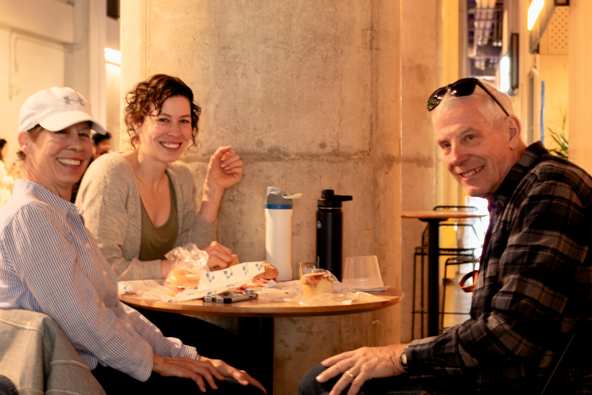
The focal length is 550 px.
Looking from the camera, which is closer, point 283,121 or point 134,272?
point 134,272

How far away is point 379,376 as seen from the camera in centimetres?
143

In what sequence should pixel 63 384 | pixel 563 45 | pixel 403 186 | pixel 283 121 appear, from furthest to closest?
pixel 563 45 > pixel 403 186 > pixel 283 121 > pixel 63 384

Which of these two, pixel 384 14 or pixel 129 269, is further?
pixel 384 14

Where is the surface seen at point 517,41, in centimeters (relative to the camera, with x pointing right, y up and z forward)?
(532, 376, 1332)

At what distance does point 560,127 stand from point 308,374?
9232 mm

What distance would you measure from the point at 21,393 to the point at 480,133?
1344mm

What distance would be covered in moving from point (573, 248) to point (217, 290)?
1.17 metres

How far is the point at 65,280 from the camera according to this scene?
1.50 meters

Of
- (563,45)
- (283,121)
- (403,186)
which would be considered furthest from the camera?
(563,45)

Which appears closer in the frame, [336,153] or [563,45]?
[336,153]

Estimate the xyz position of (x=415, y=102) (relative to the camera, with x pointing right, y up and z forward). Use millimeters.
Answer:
(1112, 889, 5164)

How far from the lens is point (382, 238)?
289cm

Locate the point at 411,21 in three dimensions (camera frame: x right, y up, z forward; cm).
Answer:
(106, 161, 509)

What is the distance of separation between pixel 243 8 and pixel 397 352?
6.20ft

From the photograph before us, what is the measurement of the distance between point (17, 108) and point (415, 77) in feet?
23.0

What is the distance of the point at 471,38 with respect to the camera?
25484mm

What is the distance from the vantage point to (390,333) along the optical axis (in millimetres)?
3008

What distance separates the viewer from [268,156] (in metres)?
2.73

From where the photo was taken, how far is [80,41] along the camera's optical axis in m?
10.3

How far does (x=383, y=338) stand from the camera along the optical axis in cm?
296

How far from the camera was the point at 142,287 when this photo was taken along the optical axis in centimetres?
212

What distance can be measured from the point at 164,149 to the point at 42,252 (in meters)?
1.11
